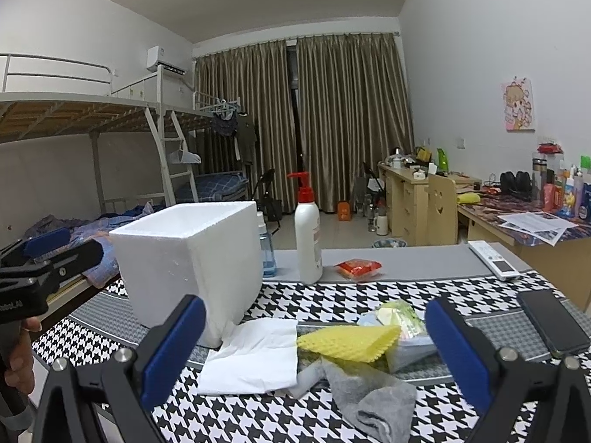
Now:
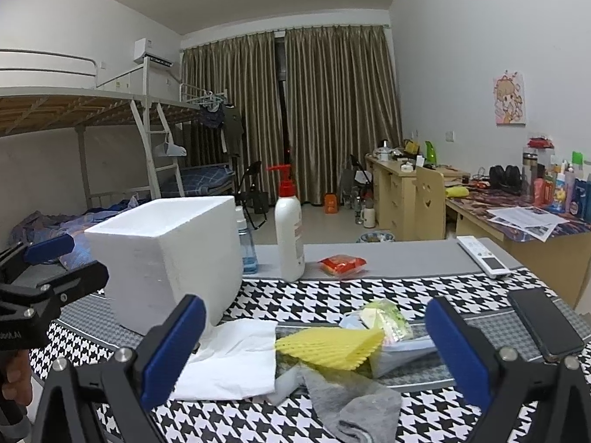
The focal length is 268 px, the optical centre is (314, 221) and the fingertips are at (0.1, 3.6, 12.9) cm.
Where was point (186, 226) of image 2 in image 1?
[213, 228]
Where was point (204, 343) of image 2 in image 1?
[227, 341]
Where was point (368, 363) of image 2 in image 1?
[385, 358]
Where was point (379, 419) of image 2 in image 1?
[396, 409]
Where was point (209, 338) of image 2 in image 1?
[231, 336]
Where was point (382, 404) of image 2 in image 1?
[399, 395]
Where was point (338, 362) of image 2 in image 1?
[358, 354]
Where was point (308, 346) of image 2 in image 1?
[329, 341]
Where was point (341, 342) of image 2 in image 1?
[359, 337]
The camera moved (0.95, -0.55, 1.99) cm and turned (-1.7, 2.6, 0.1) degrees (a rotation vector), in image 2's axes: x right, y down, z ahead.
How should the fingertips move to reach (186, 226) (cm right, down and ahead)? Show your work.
In image 1: (213, 228)
Lens distortion: too large to triangulate
Estimated depth ≈ 28.0 cm
Right of the camera ≈ -14.5 cm
Down from the camera ≈ 0.5 cm
From the fingertips = (right, down, depth) - fingertips = (-14.5, 0.5, 28.0) - (0.1, 3.6, 12.9) = (-14.6, -3.1, 15.1) cm
Between the fingers? no
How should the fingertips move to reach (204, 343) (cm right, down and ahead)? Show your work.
In image 1: (227, 341)
Lens distortion: too large to triangulate
Estimated depth ≈ 28.5 cm
Right of the camera ≈ -13.5 cm
Down from the camera ≈ 15.0 cm
From the fingertips = (right, down, depth) - fingertips = (-13.5, 15.0, 28.5) - (0.1, 3.6, 12.9) = (-13.6, 11.4, 15.6) cm
Between the fingers? no
